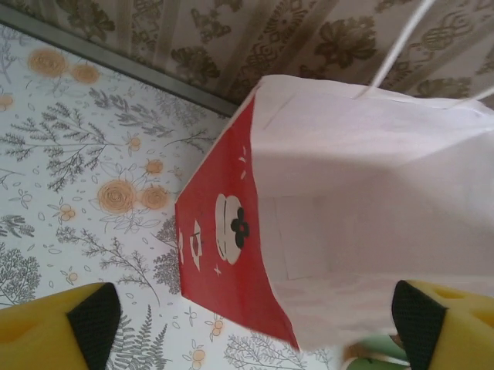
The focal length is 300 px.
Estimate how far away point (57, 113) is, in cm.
34.2
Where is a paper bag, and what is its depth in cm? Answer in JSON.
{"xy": [329, 196], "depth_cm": 42.7}
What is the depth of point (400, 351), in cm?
33.6
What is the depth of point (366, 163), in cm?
29.1
